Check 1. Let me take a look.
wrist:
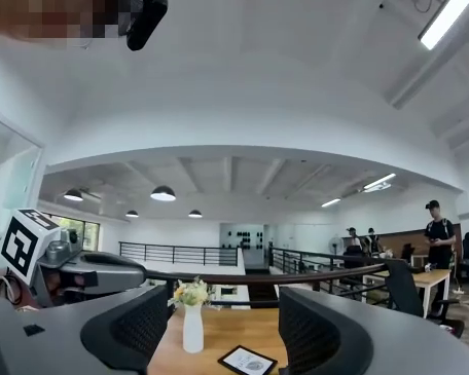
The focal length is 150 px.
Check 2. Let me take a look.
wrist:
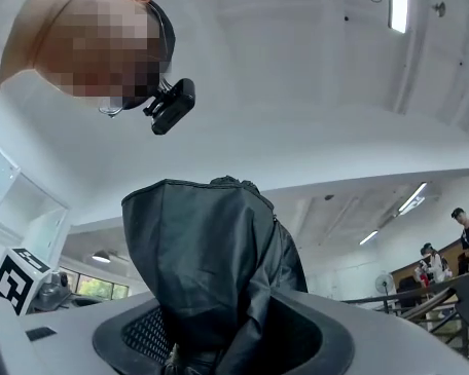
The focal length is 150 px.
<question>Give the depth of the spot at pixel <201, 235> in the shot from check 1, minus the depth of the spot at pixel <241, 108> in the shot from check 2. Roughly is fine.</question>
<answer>4.4 metres.</answer>
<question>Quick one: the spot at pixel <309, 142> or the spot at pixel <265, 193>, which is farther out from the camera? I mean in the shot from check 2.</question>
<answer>The spot at pixel <309, 142>.</answer>
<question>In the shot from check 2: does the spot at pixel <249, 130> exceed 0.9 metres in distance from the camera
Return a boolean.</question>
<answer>True</answer>
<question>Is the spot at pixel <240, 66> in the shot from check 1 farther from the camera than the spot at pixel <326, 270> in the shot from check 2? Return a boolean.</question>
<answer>False</answer>
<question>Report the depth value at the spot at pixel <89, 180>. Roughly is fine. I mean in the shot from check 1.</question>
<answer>4.0 metres.</answer>
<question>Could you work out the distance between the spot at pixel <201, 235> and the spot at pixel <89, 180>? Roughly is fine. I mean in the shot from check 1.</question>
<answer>4.9 metres.</answer>
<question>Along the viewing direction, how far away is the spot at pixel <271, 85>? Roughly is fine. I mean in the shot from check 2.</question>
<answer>2.0 metres.</answer>
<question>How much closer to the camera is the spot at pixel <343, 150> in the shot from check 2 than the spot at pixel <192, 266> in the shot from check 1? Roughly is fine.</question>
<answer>4.6 metres.</answer>
